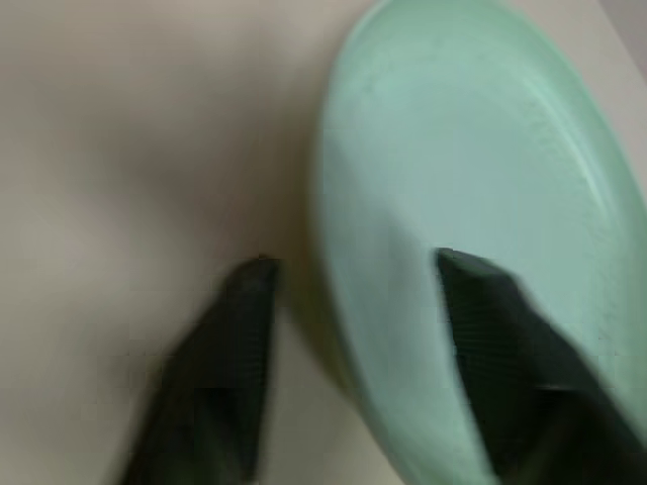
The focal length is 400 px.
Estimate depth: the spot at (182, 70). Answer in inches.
4.1 in
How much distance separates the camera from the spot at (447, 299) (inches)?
3.6 in
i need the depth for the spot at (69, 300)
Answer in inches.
3.1 in
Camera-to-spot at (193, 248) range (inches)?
3.7 in
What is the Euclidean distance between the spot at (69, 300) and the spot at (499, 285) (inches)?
3.3 in
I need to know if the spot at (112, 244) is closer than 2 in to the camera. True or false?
false
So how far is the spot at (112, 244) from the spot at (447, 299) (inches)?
3.0 in
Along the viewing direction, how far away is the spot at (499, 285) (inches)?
3.0 in
